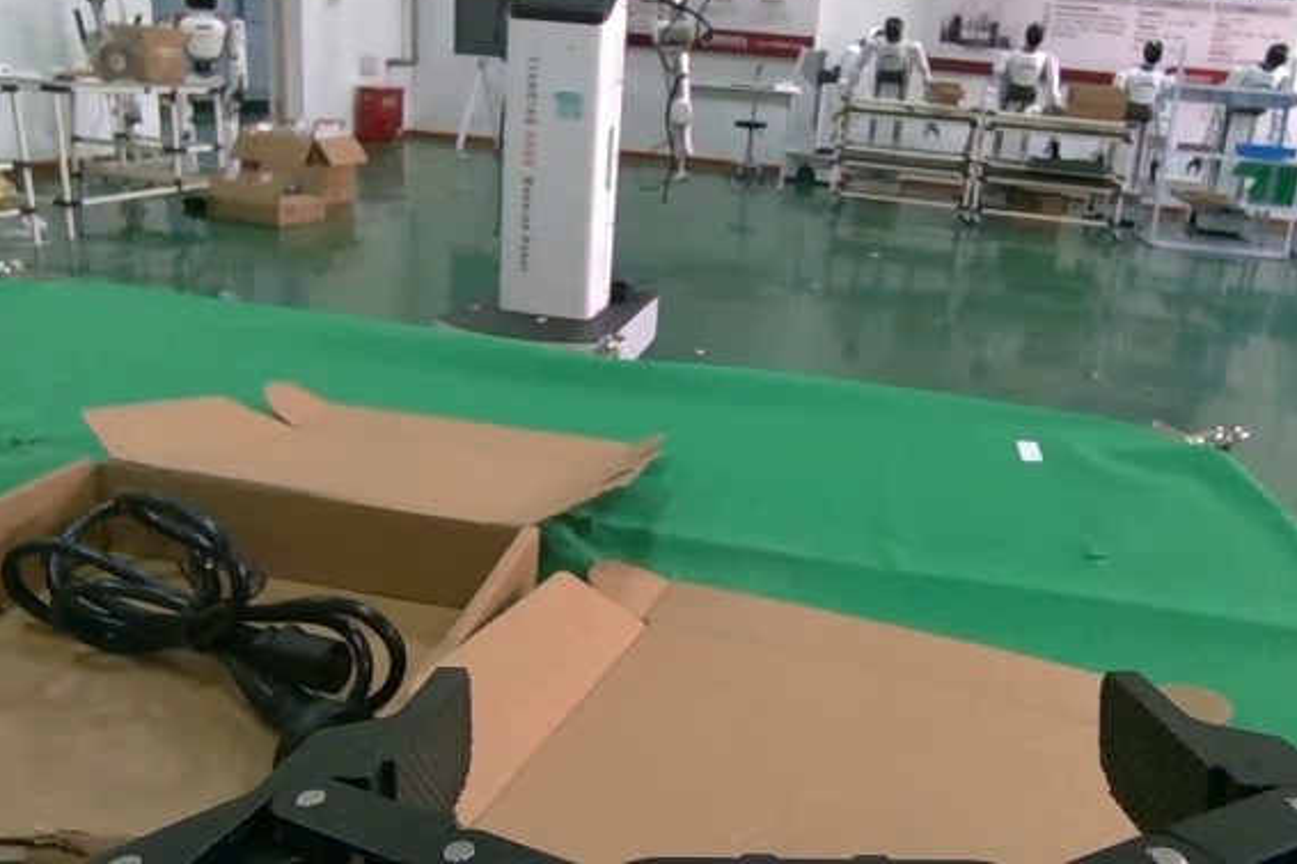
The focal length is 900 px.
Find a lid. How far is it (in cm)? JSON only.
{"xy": [374, 457], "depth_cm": 59.1}
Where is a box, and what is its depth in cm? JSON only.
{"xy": [150, 56], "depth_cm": 449.6}
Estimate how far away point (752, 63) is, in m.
6.653
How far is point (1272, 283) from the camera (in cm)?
498.1
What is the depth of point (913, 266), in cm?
477.4
